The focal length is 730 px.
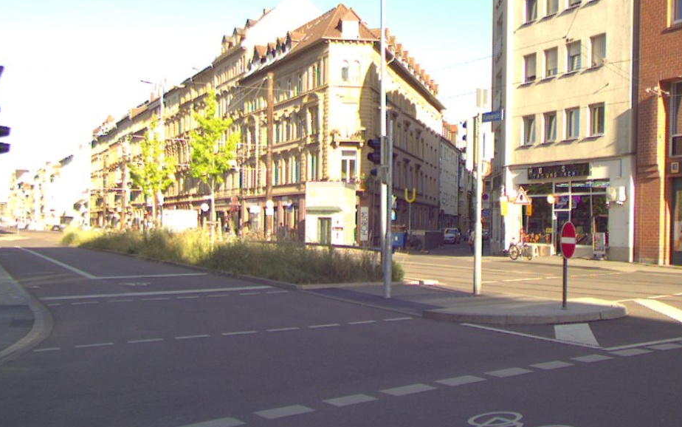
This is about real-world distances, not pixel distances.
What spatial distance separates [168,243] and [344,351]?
23.0 m

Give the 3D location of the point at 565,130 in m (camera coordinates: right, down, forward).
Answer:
(10.49, -3.74, 34.62)

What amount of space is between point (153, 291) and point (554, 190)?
75.9ft

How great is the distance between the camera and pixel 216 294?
16.7 m

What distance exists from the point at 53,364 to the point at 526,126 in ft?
104

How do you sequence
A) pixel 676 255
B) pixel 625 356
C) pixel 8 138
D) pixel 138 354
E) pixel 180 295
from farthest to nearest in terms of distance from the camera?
1. pixel 676 255
2. pixel 180 295
3. pixel 8 138
4. pixel 138 354
5. pixel 625 356

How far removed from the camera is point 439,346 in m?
9.59

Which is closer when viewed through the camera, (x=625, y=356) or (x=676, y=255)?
(x=625, y=356)

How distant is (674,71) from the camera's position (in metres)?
29.5

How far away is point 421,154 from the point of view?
7736 cm

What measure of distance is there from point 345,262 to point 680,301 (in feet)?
24.3

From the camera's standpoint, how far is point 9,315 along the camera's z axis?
42.8ft

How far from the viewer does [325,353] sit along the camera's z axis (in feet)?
29.8

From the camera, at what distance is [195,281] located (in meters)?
20.0

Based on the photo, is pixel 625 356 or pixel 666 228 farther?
pixel 666 228

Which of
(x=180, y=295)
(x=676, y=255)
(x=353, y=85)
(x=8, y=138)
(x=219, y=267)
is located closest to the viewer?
(x=8, y=138)

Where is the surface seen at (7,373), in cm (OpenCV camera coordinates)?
(-377, 173, 817)

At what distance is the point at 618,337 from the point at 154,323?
726cm

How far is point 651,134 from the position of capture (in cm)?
3037

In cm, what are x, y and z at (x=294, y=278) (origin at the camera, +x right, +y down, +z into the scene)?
(-112, 150, 1749)

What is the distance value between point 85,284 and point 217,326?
377 inches

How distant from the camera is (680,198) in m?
30.1

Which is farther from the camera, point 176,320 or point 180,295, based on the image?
point 180,295
